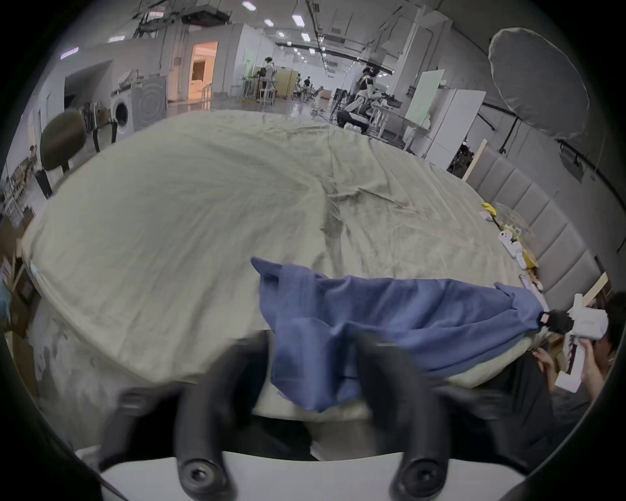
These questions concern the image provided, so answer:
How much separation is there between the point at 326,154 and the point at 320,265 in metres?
0.392

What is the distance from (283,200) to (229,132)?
0.422 m

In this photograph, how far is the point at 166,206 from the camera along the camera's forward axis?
8.71 inches

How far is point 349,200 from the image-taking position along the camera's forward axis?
0.332 meters

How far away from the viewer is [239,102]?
386.1 cm

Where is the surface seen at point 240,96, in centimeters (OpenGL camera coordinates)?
(-234.9, 503.0, -433.4)

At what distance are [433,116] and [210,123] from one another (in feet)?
13.549

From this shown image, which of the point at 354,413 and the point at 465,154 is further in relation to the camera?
the point at 465,154

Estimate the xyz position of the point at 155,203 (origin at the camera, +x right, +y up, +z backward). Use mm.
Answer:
(-254, 78, -222)

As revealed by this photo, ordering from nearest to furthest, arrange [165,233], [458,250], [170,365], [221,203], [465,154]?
[170,365], [165,233], [221,203], [458,250], [465,154]

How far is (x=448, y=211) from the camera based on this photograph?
1.537 ft

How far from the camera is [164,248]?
179 mm

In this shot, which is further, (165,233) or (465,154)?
(465,154)

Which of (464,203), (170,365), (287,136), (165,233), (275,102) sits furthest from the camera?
(275,102)

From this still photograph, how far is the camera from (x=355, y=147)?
618 millimetres

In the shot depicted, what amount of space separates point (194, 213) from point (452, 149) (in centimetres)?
329.5

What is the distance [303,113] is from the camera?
3778 millimetres

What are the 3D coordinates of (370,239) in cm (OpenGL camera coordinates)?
(8.8, 1.8, -27.5)

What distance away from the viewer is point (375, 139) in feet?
2.865

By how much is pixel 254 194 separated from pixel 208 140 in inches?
12.95

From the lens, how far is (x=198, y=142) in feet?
1.305

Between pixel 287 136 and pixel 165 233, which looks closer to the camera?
pixel 165 233

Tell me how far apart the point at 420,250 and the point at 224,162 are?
0.422 m
